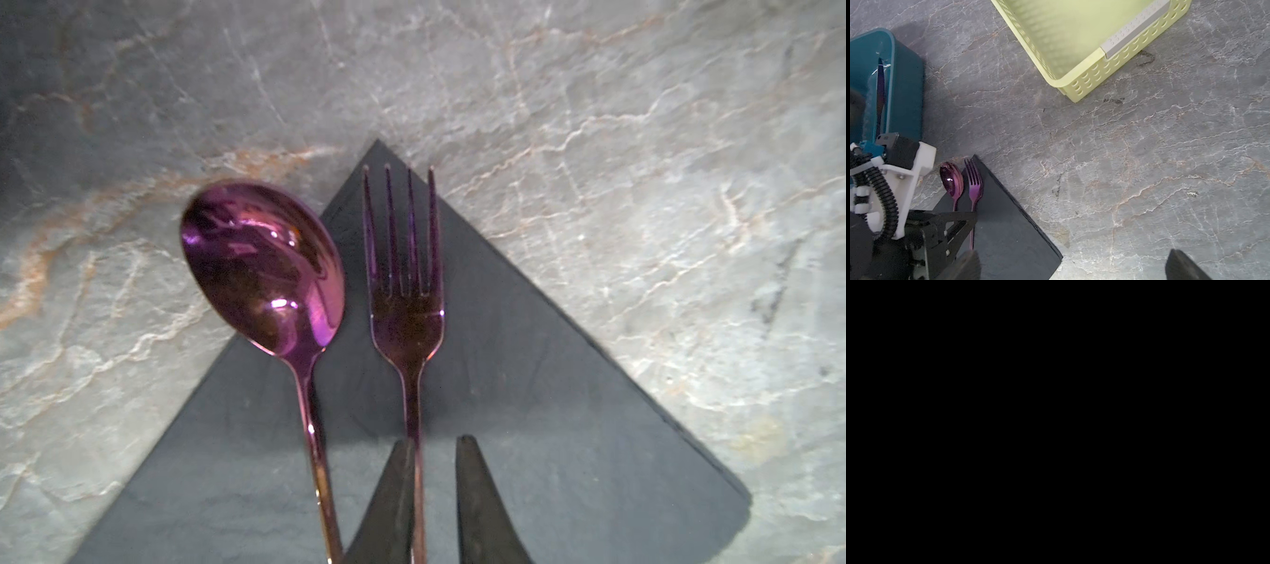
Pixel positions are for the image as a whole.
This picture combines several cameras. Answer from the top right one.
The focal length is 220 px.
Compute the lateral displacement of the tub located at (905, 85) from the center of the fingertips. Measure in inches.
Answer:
left 10.7
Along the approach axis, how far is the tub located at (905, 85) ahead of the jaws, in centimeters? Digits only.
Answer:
30.0
